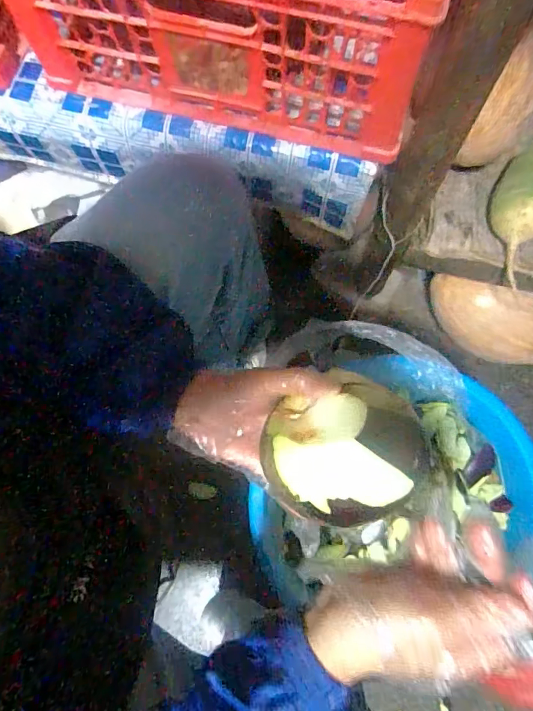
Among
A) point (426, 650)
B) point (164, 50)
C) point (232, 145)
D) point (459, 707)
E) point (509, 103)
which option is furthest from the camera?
point (459, 707)

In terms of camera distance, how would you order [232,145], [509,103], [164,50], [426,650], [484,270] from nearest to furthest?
[426,650]
[164,50]
[232,145]
[509,103]
[484,270]

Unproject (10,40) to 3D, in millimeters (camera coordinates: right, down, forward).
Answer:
(-250, -307, 448)

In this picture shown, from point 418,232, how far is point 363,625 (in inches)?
18.34

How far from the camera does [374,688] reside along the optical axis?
73.1 cm

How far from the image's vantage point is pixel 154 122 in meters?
0.44

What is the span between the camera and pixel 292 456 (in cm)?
27.3

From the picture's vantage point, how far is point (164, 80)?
1.366 ft

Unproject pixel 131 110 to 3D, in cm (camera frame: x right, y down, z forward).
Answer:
(-13.2, -23.9, 44.4)

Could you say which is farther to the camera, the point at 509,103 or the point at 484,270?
the point at 484,270

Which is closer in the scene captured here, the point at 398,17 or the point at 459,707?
the point at 398,17

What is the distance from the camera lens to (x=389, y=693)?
0.73 meters

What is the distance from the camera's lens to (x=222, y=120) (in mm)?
437

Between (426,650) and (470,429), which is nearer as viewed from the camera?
(426,650)

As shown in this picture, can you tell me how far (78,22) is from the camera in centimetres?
38.4

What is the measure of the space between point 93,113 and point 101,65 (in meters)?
0.04

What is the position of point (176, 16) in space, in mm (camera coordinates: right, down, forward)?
(-70, -263, 354)

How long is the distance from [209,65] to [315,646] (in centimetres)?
45.0

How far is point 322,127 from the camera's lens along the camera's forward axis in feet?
1.40

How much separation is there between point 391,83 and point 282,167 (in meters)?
0.12

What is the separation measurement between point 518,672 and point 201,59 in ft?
1.63

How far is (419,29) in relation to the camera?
11.99 inches

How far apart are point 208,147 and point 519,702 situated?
0.49 metres
